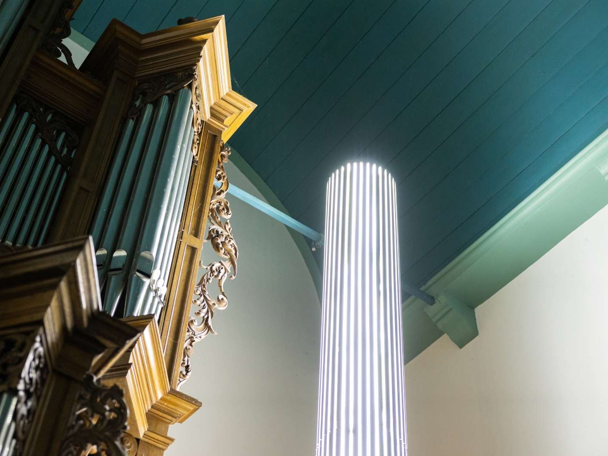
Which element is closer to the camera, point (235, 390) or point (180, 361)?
point (180, 361)

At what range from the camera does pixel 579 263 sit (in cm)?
488

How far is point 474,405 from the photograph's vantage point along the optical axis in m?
5.01

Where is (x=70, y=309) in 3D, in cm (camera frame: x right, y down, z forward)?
(-54, 19, 168)

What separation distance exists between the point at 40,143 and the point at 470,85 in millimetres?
2945

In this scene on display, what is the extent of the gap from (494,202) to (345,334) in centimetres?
229

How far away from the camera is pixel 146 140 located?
3.73 meters

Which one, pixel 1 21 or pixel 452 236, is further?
pixel 452 236

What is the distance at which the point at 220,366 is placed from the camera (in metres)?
4.85

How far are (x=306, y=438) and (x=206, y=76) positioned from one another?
2.63 meters

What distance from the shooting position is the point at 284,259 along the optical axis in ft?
19.5

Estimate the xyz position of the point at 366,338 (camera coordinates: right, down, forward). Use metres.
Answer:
(0.30, 0.54, 3.47)

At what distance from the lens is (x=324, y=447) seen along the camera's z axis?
3.17 meters

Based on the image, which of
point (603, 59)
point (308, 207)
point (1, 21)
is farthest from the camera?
point (308, 207)

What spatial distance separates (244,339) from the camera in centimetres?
514

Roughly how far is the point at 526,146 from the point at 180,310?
293 centimetres

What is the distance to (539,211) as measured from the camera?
5.04 m

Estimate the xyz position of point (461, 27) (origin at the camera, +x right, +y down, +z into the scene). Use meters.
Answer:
(1.09, -1.38, 4.90)

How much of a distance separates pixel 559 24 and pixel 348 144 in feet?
5.67

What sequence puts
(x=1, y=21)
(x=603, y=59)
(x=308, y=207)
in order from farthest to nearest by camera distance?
1. (x=308, y=207)
2. (x=603, y=59)
3. (x=1, y=21)

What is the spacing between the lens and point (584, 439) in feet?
14.0

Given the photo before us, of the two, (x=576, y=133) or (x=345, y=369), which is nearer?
(x=345, y=369)

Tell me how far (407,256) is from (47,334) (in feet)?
14.0
